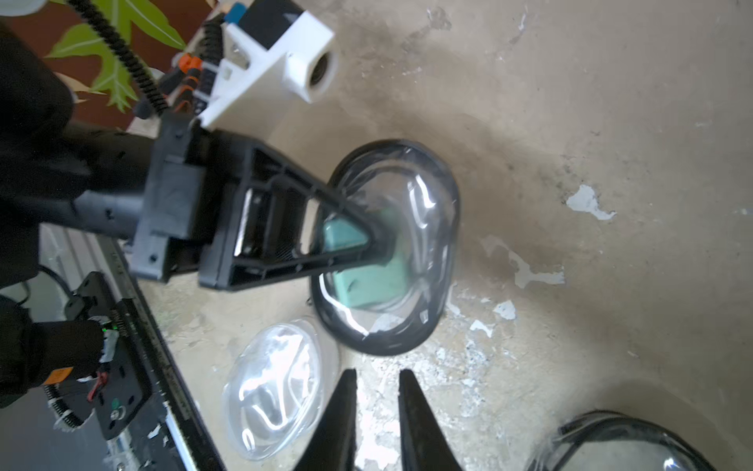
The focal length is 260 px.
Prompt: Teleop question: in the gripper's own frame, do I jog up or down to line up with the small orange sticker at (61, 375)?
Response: down

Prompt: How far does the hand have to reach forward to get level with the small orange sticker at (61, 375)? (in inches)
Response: 4.9 inches

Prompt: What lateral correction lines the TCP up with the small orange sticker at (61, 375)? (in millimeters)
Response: left: 339 millimeters

